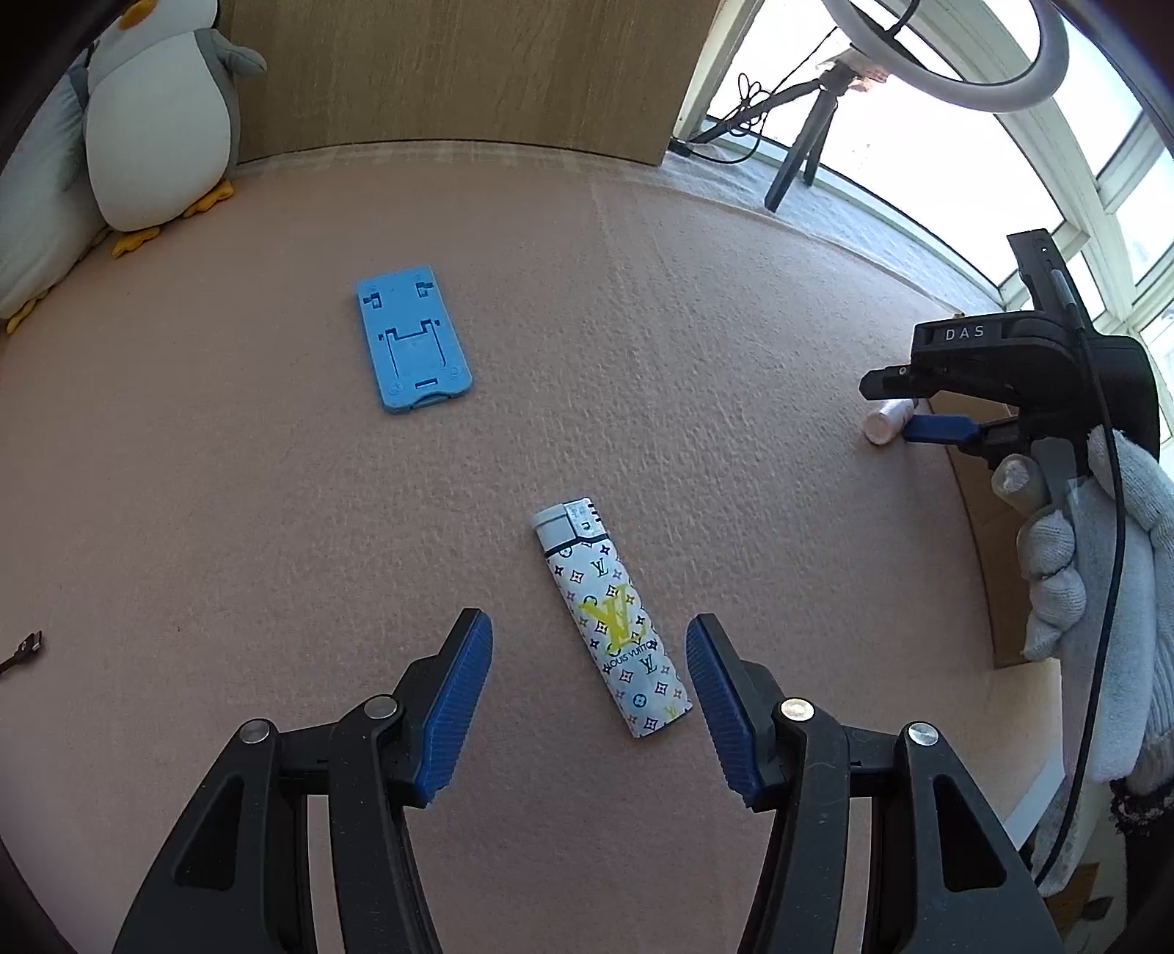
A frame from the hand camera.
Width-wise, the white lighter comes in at 0.023 m.
